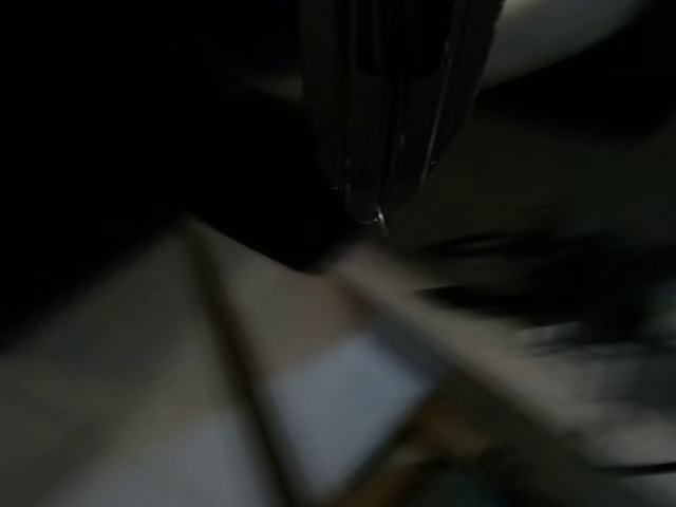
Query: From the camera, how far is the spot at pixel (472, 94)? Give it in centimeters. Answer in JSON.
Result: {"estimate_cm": 7.1}
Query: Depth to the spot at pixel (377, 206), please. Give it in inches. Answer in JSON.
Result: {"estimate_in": 3.8}
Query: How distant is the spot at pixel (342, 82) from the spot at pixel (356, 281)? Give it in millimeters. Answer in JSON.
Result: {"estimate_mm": 757}
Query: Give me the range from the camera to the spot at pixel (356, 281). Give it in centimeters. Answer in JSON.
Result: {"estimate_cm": 82.1}
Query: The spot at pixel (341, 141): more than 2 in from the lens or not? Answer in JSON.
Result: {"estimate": true}
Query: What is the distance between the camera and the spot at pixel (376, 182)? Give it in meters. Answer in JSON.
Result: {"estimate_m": 0.090}
